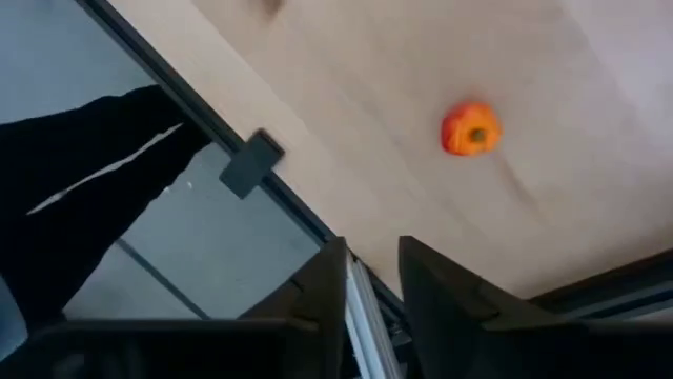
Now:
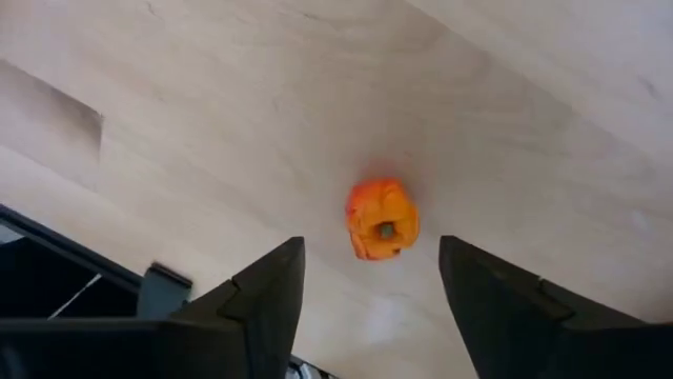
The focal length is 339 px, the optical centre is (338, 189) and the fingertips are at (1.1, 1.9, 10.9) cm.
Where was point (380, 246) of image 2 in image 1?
[467, 146]
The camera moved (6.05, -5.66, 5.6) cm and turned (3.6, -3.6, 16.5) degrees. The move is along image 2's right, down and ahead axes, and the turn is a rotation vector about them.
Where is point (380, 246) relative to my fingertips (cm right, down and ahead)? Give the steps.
Same point in image 1: (467, 146)
Lens distortion: small
Without the rotation = (467, 146) rotated by (-3.6, 3.6, -16.5) degrees = (475, 128)
Shift in y = 128 - 246 = -118 px
Pixels from centre = 128 - 189 = -61 px
Depth = (focal length * move down - pixels from centre * move ahead) / shift = (339 * (-5.66) - (-61) * 5.6) / (-118) = (-1918.74 - (-341.6)) / (-118) = -1577.14 / (-118) = 13.4 cm
Right of the camera = (x - centre x) * depth / focal length = (380 - 338) * 13.4 / 339 = 1.7 cm
Down from the camera = (y - centre y) * depth / focal length = (246 - 189) * 13.4 / 339 = 2.3 cm
Offset = (right, down, depth) - fingertips = (1.7, 2.3, 13.4) - (1.1, 1.9, 10.9) = (0.6, 0.4, 2.5) cm
If I closed now, would that point be between the fingertips? no
